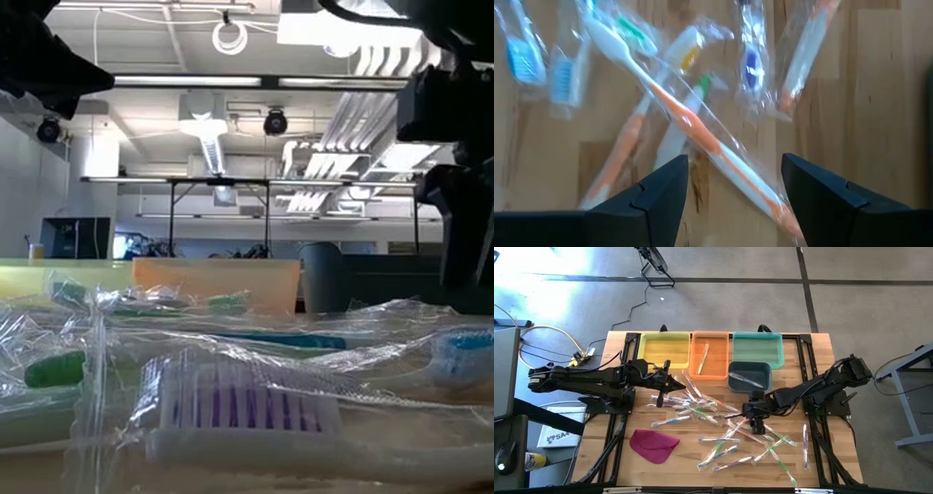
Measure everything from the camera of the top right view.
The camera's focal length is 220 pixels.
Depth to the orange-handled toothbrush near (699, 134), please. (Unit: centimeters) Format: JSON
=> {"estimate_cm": 13.3}
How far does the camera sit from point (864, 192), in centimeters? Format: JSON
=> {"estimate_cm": 6.6}
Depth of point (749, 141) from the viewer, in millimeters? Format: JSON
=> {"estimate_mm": 142}
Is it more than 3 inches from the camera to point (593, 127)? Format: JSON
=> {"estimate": true}
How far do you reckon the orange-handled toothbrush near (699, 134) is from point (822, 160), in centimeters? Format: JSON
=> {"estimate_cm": 8.0}
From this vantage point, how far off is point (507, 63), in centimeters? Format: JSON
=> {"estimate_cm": 14.6}
